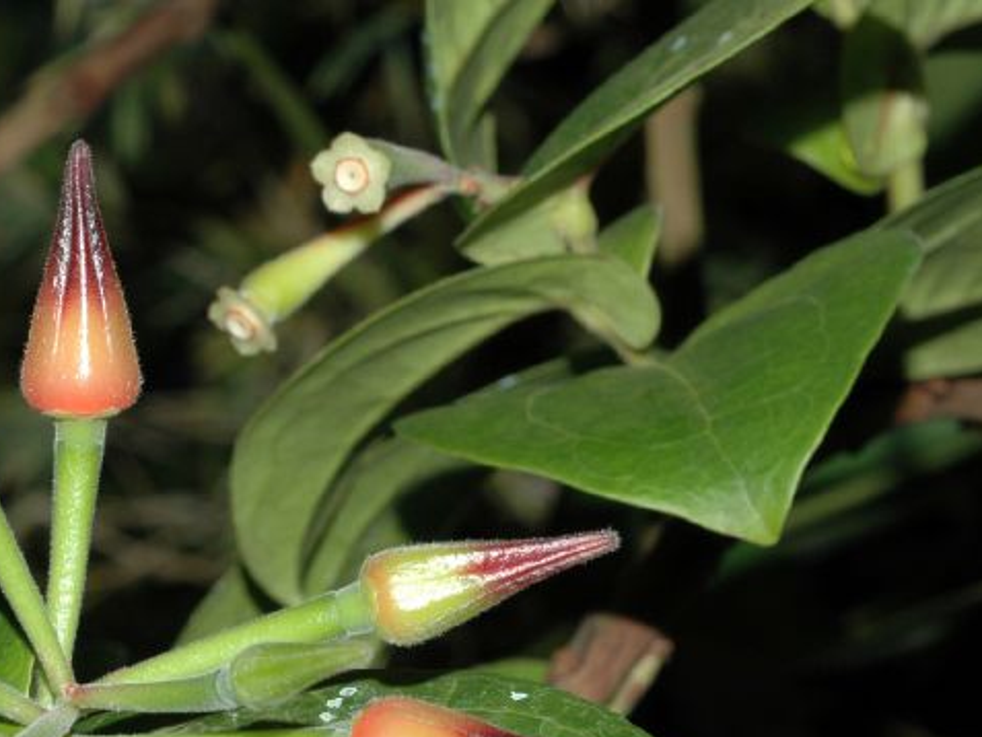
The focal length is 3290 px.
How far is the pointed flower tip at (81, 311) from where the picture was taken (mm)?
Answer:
approx. 242 millimeters
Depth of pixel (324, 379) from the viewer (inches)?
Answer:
approx. 10.9 inches
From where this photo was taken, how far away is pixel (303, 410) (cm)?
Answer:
approx. 28.2 centimeters
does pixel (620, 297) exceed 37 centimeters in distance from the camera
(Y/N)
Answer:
N
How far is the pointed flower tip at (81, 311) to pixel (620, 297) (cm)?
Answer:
approx. 5.2 centimeters
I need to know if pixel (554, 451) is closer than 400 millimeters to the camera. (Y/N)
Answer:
Y
